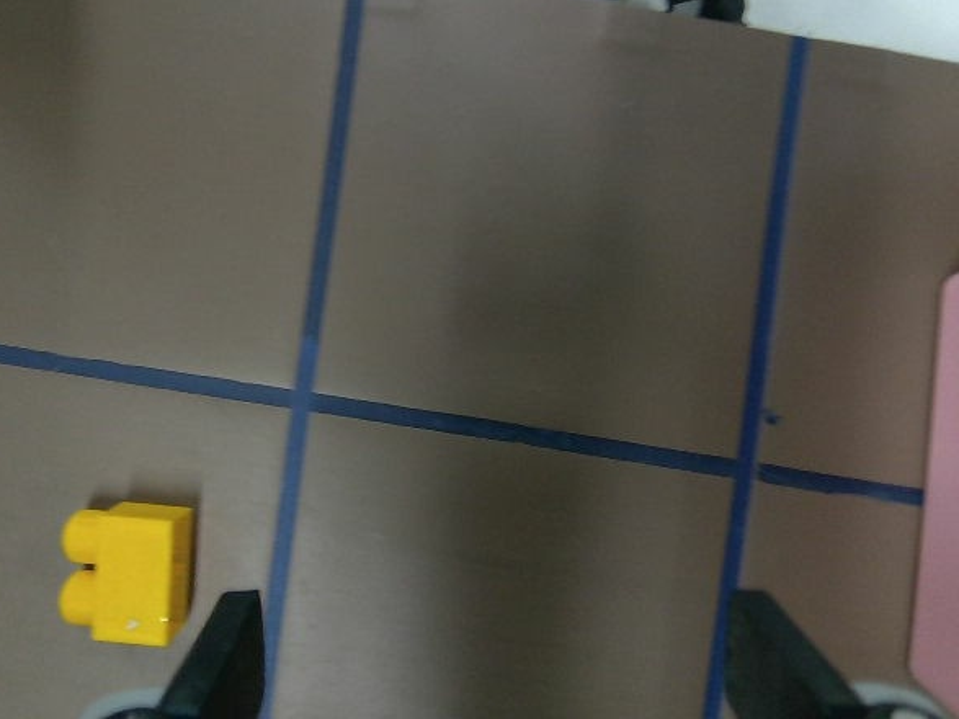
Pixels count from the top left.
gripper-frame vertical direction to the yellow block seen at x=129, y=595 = down
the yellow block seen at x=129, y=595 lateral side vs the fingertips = left
